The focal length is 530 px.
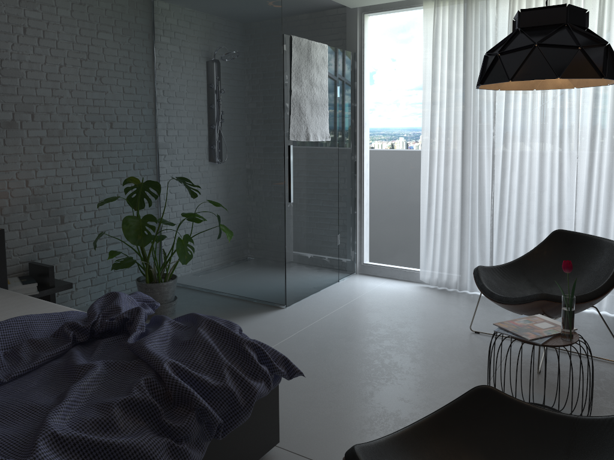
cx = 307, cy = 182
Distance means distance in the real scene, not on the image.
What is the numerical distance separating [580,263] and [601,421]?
208cm

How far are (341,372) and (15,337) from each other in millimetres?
1698

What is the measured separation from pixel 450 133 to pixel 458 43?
0.74 meters

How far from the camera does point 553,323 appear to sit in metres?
2.52

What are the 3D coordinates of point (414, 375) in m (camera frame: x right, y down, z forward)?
(0.60, 1.09, 2.97)

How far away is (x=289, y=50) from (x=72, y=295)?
254cm

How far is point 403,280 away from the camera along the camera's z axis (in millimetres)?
4877

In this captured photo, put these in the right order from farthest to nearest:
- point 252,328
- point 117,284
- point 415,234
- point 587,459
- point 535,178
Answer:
point 415,234 > point 117,284 > point 535,178 > point 252,328 > point 587,459

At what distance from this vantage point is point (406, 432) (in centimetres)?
176

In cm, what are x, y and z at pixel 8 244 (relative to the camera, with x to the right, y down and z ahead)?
(-208, 43, 369)

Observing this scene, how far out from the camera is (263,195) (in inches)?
164

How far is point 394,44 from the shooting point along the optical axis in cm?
480

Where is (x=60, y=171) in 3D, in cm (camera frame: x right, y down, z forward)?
(-186, -9, 400)

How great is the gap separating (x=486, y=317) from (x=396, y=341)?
33.3 inches

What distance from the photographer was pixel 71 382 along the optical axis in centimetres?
177

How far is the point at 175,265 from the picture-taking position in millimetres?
4042

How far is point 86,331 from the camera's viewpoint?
2.13 metres

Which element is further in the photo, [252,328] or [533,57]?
[252,328]

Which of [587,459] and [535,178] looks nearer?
[587,459]

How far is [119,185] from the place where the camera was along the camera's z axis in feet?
14.6

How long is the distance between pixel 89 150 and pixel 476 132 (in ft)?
10.3

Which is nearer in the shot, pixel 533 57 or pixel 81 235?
pixel 533 57

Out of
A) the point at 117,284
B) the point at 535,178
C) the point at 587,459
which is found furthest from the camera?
the point at 117,284
